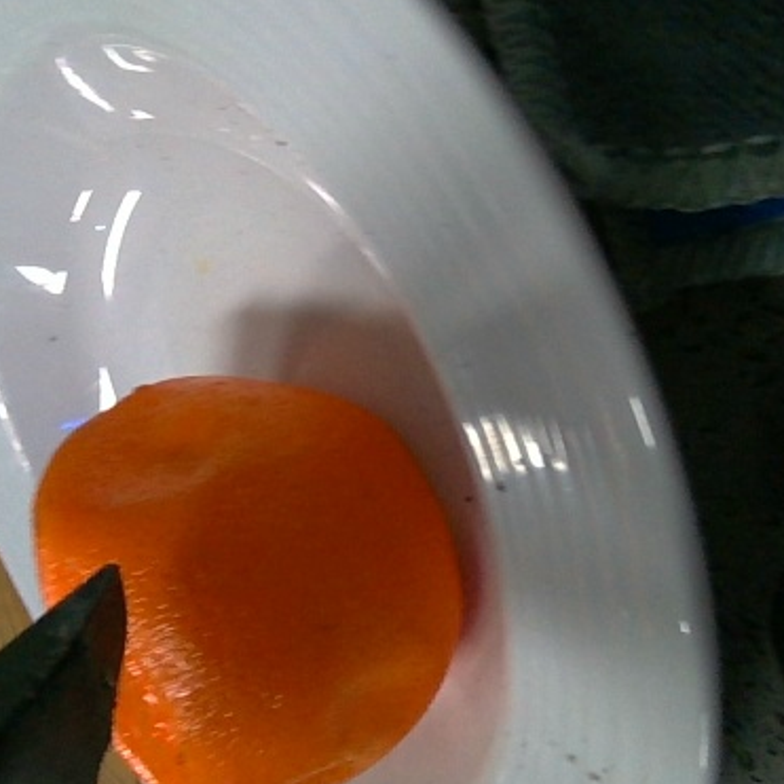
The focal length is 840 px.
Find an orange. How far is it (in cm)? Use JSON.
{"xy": [271, 525], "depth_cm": 11.6}
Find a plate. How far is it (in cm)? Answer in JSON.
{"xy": [193, 138], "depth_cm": 15.2}
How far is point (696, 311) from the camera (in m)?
0.105
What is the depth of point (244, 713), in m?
0.113
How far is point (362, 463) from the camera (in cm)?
12.7
